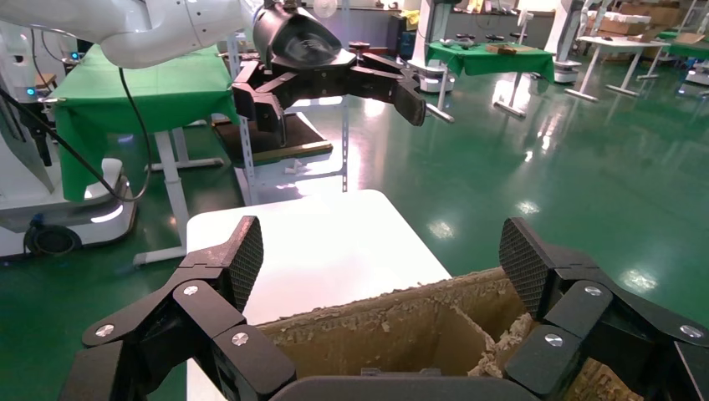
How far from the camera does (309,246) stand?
94.3 centimetres

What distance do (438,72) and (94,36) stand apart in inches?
175.12

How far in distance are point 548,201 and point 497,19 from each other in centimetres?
490.5

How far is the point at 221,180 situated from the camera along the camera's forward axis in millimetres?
2461

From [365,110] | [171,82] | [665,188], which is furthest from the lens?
[365,110]

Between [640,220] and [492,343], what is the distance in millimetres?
2697

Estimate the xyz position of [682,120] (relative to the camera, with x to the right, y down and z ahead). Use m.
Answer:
(3.753, -0.963, 4.167)

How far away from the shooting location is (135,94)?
1291 millimetres

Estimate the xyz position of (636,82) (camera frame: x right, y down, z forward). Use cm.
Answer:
(428.5, -187.2, 553.8)

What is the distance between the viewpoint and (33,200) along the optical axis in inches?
64.19

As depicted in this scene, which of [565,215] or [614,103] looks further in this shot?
[614,103]

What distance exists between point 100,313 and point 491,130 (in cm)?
349.0

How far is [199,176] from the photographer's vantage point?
2.499m

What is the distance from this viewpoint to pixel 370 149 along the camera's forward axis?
323.0 centimetres

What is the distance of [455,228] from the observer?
2.282 meters

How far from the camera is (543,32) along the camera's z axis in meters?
6.449

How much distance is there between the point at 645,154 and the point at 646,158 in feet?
0.202

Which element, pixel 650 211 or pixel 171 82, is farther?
pixel 650 211

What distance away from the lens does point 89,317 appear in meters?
1.509

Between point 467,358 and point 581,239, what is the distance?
7.230ft

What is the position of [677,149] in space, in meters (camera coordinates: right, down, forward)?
(3.097, -0.532, 3.491)

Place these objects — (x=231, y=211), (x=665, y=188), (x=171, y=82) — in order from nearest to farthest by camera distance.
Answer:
(x=231, y=211)
(x=171, y=82)
(x=665, y=188)
